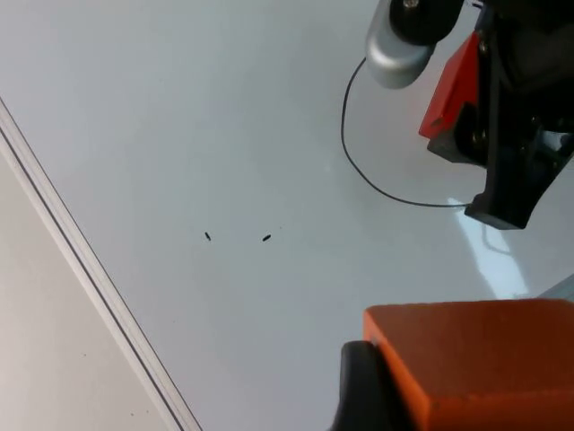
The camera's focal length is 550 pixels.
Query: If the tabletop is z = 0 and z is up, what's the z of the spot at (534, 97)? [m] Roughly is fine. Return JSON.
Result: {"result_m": 0.11}
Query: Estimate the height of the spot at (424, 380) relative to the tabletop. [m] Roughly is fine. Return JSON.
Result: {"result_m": 0.26}
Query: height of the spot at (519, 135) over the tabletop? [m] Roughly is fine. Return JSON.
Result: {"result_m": 0.11}
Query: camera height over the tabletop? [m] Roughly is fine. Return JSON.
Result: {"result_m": 0.35}
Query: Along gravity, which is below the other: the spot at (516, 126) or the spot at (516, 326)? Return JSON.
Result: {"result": "spot at (516, 126)"}
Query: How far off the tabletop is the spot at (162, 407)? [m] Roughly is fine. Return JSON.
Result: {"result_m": 0.00}
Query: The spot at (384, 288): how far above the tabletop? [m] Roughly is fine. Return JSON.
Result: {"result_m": 0.00}
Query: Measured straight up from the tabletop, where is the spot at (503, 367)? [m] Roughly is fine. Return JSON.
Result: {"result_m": 0.26}
